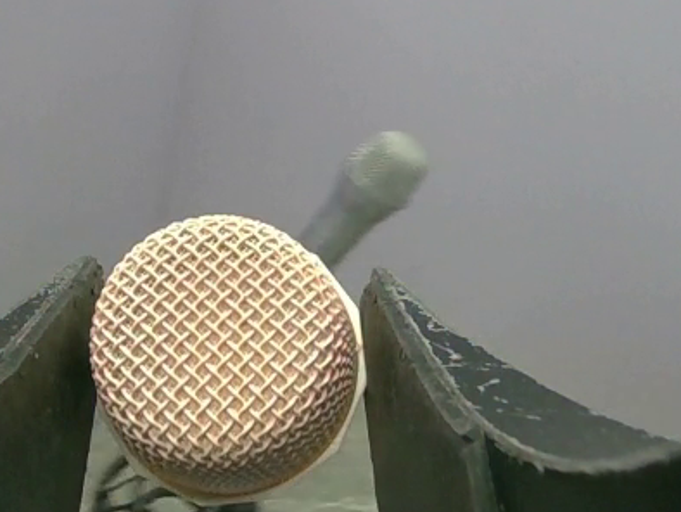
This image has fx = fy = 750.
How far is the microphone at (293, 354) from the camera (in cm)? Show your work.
True size ≈ 4.0 cm
Edges: (234, 216), (334, 449)
Apparent size = √((334 − 234)² + (449 − 216)²) = 254 px
Depth = focal length × true size / apparent size = 750 × 4.0 / 254 = 11.8 cm
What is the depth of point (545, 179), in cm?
77.1
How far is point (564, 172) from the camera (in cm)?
76.3
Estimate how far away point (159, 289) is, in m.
0.116
